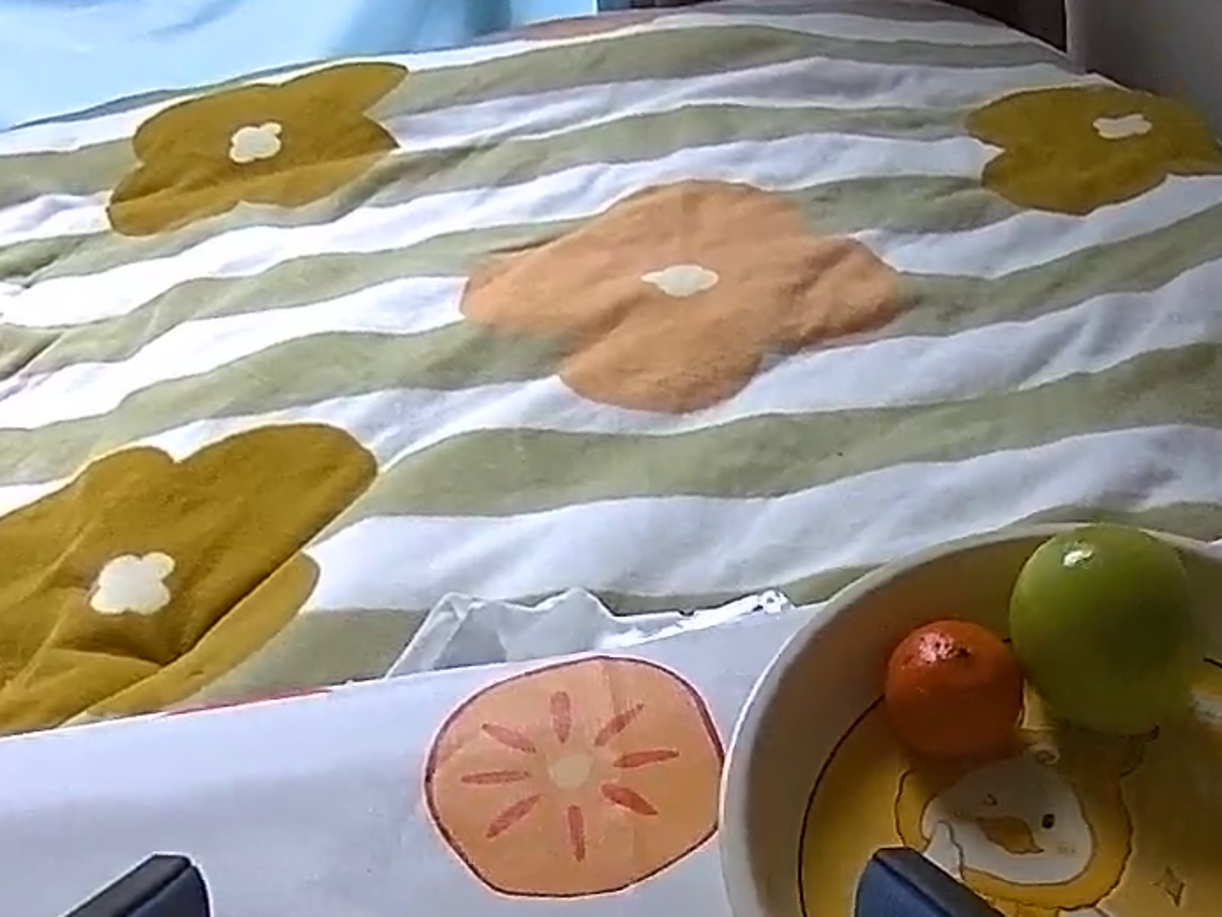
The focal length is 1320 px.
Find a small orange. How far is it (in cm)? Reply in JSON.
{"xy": [950, 674], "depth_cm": 32.4}
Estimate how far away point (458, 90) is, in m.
1.127
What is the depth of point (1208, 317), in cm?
75.6
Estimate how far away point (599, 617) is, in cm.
60.5
